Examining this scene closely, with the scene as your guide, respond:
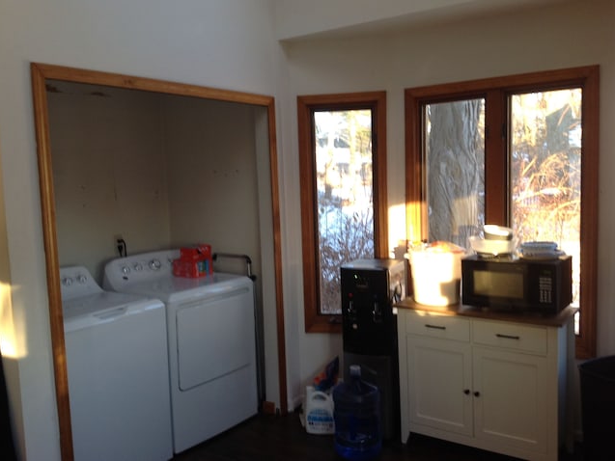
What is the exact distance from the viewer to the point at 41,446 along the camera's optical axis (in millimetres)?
2409

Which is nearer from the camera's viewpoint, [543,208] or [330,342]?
[543,208]

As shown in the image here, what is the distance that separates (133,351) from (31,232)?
0.94 metres

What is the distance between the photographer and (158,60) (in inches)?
112

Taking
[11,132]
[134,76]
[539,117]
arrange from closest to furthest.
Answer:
[11,132], [134,76], [539,117]

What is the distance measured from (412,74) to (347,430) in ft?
7.28

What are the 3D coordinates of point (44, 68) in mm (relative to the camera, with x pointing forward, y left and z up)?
(2339, 1108, 683)

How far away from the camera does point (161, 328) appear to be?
3.14 m

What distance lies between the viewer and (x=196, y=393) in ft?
11.0

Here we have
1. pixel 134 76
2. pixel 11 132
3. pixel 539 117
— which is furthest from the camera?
pixel 539 117

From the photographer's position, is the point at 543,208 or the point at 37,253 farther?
the point at 543,208

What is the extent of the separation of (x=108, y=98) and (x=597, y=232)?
323 centimetres

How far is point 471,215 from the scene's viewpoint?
3.46 metres

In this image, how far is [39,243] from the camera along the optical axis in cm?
236

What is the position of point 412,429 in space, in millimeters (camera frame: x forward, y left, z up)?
(3243, -615, -1166)

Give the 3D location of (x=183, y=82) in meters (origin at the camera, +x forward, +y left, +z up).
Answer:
(2.97, 0.66, 0.79)

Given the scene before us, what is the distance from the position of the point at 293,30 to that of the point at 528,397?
2541 millimetres

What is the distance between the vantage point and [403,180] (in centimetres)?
360

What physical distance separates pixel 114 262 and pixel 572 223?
2.84m

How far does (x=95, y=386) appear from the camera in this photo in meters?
2.78

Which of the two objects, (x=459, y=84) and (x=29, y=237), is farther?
(x=459, y=84)

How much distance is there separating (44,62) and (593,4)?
2746 mm

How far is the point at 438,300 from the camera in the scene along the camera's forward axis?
10.3ft
